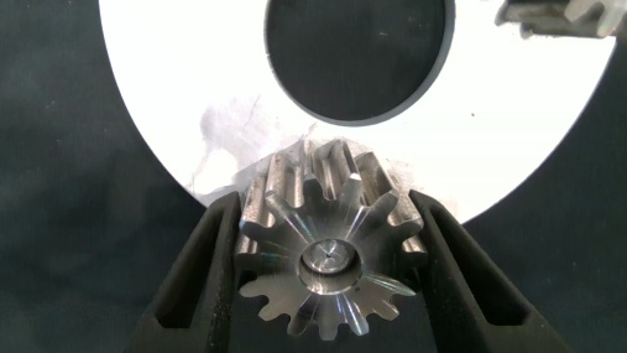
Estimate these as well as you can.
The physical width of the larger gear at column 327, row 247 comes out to 5 centimetres.
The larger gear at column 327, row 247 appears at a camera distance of 11 centimetres.
